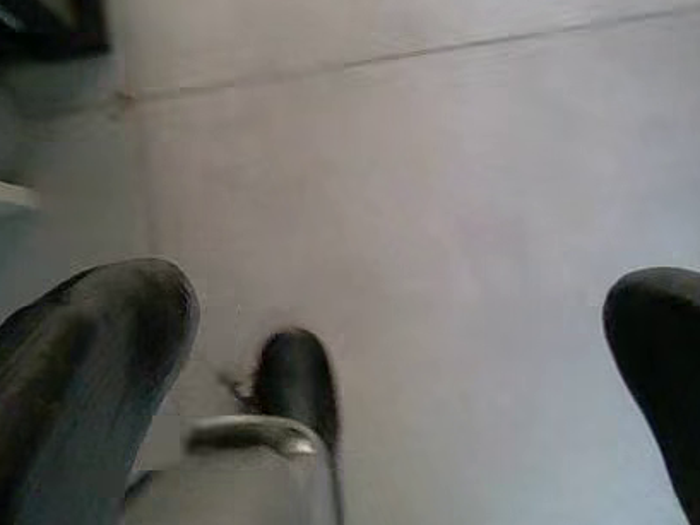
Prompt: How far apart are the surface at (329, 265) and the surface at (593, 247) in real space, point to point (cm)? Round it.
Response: 24

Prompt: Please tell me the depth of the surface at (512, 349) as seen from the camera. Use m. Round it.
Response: 0.62

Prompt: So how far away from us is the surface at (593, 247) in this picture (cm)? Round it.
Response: 61

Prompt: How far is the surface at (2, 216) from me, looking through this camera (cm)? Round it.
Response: 62

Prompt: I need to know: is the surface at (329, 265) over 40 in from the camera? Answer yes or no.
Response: no

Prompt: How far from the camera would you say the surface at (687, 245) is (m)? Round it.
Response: 0.61

